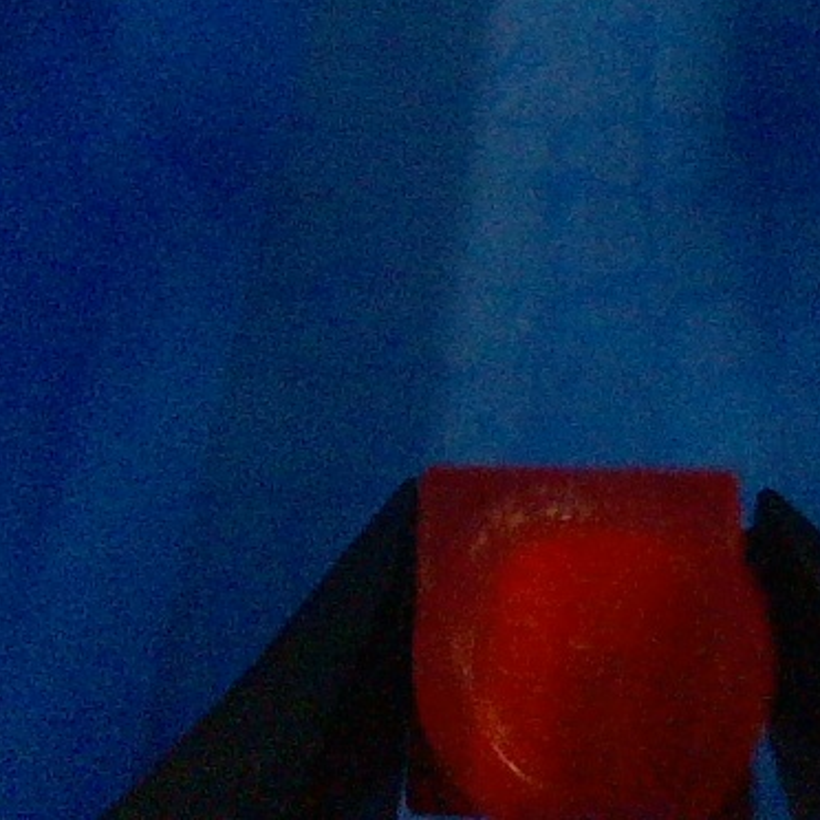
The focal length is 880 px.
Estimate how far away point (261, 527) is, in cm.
22.9
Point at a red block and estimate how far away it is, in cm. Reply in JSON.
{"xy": [594, 649], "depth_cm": 7.5}
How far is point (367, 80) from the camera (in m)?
0.297
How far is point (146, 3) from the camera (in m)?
0.216
